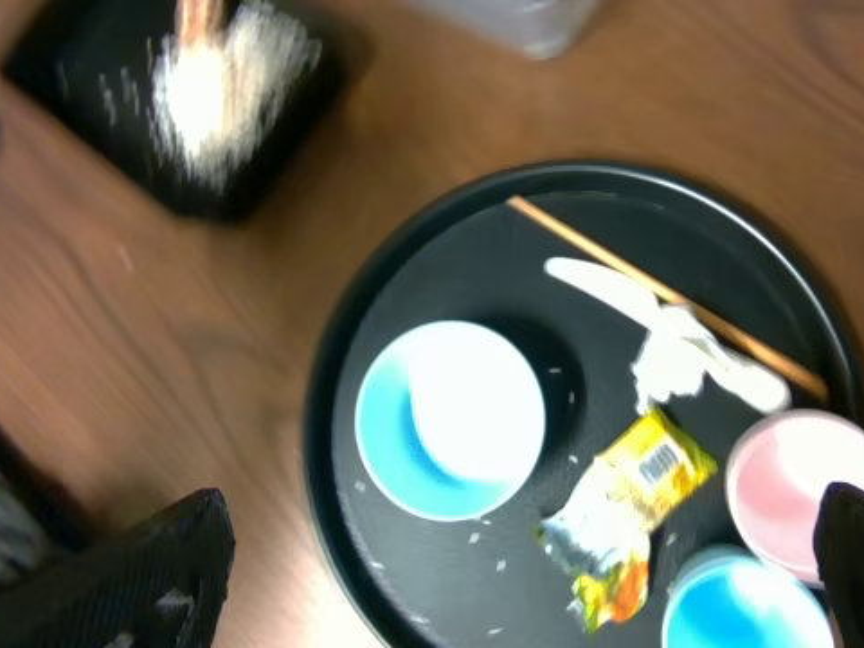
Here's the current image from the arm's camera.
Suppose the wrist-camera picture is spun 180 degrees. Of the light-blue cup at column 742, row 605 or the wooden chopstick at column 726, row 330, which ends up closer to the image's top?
the light-blue cup
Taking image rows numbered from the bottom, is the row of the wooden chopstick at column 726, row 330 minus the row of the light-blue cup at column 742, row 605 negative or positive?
positive
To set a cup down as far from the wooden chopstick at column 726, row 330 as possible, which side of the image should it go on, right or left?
left
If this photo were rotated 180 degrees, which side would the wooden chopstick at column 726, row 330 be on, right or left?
left
